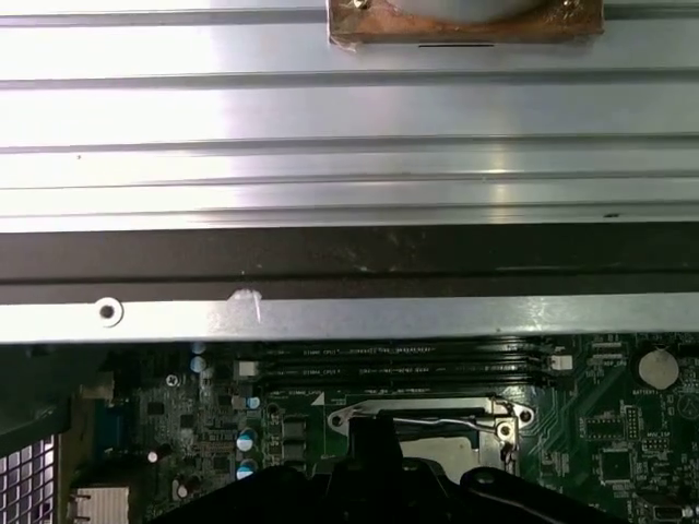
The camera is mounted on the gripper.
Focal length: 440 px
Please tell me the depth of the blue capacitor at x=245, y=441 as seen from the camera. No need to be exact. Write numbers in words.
twenty-one centimetres
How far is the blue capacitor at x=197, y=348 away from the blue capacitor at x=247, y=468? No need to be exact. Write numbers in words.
six centimetres
